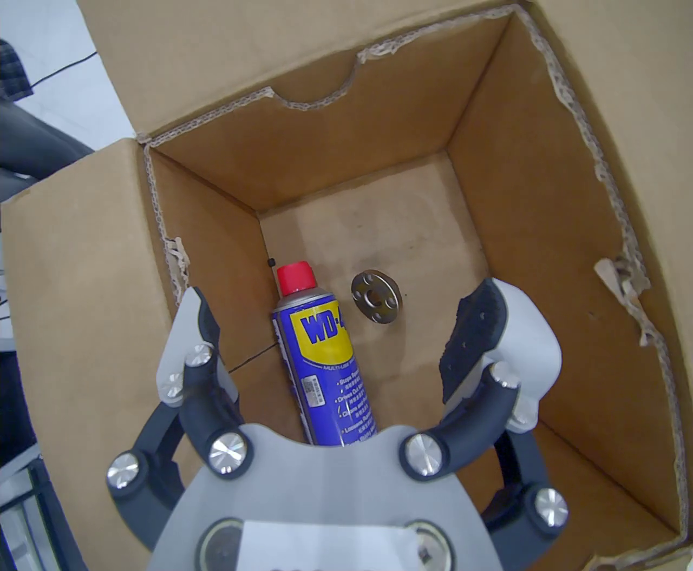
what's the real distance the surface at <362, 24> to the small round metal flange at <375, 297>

7.7 in

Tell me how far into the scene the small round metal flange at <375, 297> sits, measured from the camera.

9.8 in

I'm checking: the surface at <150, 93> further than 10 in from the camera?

No

